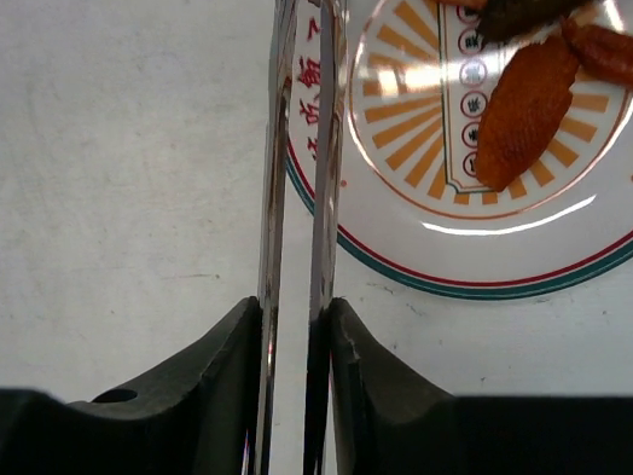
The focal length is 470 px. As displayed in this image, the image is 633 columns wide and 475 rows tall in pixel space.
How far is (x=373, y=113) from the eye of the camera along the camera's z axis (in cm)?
24.2

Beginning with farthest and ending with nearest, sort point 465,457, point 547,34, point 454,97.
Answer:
point 454,97 → point 547,34 → point 465,457

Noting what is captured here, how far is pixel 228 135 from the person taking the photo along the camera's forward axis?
273 millimetres

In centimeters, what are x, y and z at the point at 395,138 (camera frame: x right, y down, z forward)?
(4.0, -5.0, 24.1)

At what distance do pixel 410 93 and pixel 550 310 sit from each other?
0.13 meters

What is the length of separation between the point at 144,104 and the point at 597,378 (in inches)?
11.65

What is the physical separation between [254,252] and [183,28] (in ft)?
0.43

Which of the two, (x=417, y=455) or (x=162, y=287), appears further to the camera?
(x=162, y=287)

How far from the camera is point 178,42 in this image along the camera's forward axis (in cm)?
27.0

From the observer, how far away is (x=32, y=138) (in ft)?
1.03

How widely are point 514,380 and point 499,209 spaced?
0.10 metres

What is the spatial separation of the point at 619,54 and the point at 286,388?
0.25 meters

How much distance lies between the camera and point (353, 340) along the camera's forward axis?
0.10 meters

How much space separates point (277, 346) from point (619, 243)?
192 millimetres

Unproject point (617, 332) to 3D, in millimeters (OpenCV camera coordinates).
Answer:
(152, 48, 235)

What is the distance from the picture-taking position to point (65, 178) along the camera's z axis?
31.3 cm

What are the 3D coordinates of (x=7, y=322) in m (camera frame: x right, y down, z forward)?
(-0.239, 0.065, 0.359)

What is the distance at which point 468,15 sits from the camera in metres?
0.22

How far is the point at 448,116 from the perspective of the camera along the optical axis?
23.2cm

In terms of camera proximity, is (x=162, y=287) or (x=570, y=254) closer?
(x=570, y=254)

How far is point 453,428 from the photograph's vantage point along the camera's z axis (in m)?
0.03

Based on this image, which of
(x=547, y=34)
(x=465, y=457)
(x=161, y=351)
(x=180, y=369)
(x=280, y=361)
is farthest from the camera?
(x=161, y=351)
